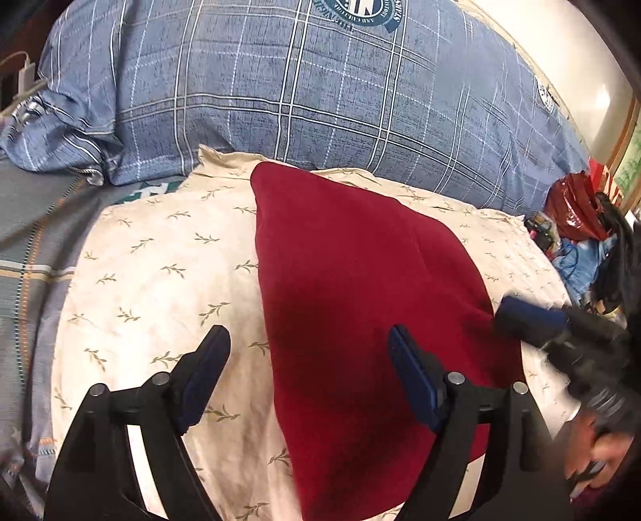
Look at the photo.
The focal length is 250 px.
The camera is separated from the dark red garment seen at x=353, y=289 by 0.144 meters.
The cream leaf-print pillow seen at x=160, y=281 has a depth from the camera of 0.181 meters.
The camera is separated from the large blue plaid duvet seen at x=321, y=92 by 0.287 meters.
Pixel x=220, y=338 has a depth from the camera of 0.103 meters.
In this image, the depth of pixel x=353, y=61 is roughly 0.270 meters.
